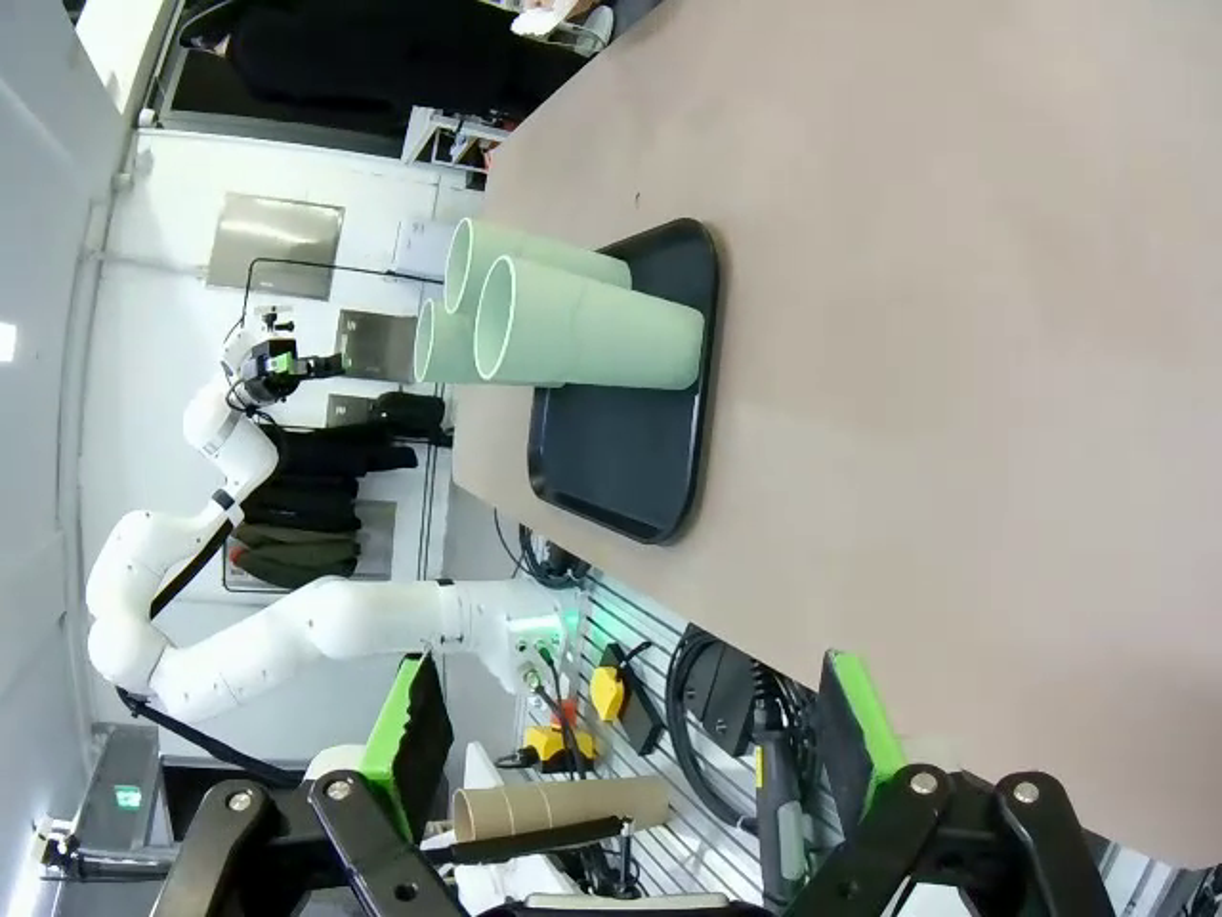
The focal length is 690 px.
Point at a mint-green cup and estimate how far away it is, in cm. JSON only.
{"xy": [554, 325], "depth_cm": 44.3}
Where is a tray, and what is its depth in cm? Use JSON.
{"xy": [613, 453], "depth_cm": 63.6}
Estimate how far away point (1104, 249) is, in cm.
24.1
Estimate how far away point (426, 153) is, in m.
3.536
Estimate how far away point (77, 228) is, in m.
2.712
